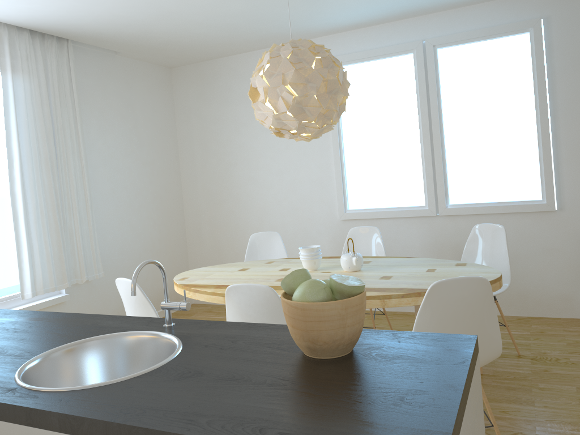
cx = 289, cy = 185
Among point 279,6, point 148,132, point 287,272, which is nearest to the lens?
point 287,272

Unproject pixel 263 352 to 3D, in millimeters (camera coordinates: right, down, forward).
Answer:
(-65, 408, 1231)

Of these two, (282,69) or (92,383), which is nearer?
(92,383)

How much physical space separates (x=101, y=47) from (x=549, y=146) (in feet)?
13.4

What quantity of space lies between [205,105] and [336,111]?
277cm

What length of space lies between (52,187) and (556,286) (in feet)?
13.8

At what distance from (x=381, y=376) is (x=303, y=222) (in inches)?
161

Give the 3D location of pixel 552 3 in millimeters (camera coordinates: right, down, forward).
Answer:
(2131, -1484, 4070)

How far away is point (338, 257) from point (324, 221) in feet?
4.10

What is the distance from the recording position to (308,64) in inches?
115

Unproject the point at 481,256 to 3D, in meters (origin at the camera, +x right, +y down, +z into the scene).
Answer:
(1.40, 0.52, 3.67)

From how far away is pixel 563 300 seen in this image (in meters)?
4.16

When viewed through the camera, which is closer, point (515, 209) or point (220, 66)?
point (515, 209)

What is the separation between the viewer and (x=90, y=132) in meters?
4.58

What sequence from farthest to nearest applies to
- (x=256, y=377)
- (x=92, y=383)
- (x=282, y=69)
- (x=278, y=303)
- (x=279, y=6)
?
(x=279, y=6)
(x=282, y=69)
(x=278, y=303)
(x=92, y=383)
(x=256, y=377)

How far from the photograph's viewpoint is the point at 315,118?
298 centimetres

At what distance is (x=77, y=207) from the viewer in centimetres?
427

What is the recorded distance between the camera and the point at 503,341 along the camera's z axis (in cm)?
374

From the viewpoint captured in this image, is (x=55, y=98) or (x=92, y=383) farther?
(x=55, y=98)

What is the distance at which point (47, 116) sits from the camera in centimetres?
408

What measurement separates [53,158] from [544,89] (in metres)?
4.04

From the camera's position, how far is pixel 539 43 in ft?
13.4

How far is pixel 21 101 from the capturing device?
12.8ft
